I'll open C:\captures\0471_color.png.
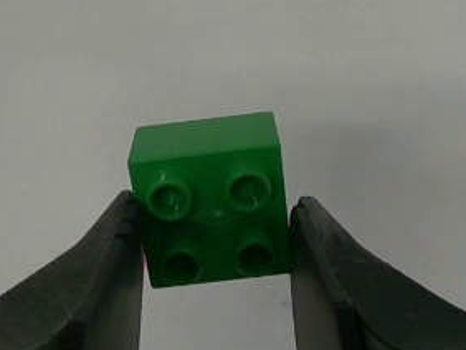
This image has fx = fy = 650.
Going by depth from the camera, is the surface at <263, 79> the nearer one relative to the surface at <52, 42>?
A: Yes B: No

A: Yes

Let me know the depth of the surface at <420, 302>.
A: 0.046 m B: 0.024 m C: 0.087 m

C: 0.087 m

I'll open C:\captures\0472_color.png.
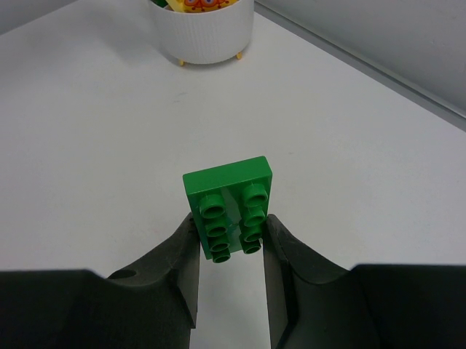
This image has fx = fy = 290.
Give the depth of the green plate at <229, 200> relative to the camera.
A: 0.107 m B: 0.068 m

A: 0.107 m

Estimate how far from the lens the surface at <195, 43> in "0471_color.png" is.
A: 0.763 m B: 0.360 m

B: 0.360 m

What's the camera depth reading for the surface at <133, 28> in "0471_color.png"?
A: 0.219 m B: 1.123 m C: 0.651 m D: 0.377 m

D: 0.377 m

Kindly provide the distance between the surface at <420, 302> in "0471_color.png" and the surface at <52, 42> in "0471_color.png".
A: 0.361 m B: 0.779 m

A: 0.361 m

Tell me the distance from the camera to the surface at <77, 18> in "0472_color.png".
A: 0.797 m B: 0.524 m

B: 0.524 m

